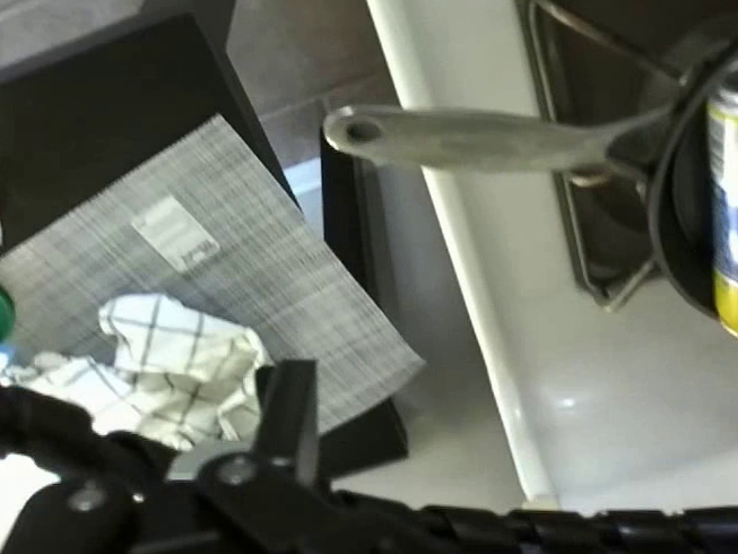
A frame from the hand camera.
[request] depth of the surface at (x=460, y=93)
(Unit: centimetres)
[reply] 45.5 cm.
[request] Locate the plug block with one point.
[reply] Not in view.
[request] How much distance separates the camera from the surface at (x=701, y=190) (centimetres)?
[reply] 44.4 cm.
